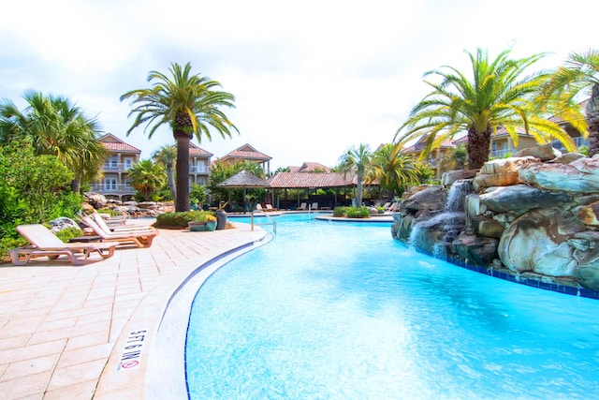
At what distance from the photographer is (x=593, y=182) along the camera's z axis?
6.36m

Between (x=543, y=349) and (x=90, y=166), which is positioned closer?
(x=543, y=349)

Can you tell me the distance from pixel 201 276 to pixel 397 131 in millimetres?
9839

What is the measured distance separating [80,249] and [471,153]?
41.7ft

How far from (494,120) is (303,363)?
1207cm

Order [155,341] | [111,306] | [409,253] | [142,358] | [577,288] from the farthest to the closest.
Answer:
[409,253], [577,288], [111,306], [155,341], [142,358]

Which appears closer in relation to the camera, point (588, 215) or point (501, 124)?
point (588, 215)

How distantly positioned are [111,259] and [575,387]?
27.4 ft

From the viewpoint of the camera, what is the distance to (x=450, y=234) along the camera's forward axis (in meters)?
9.71

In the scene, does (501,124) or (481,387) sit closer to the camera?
(481,387)

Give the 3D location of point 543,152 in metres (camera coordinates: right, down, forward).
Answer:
(6.77, -1.33, 8.97)

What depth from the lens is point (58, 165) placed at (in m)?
9.45

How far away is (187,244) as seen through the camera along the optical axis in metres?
9.96

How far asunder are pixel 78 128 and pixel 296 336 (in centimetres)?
1482

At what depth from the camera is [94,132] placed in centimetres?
1543

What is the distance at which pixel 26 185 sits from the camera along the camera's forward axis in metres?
8.41

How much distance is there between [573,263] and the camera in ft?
20.4

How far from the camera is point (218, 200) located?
3209 centimetres

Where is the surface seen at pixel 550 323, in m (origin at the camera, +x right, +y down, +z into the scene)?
(3.70, 1.82, 4.75)

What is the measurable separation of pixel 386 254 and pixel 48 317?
867 cm

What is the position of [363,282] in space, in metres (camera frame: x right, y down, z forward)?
(1.37, 1.76, 6.92)

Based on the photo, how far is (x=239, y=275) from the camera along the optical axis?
7.29 meters

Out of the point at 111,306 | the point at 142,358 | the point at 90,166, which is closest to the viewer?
the point at 142,358
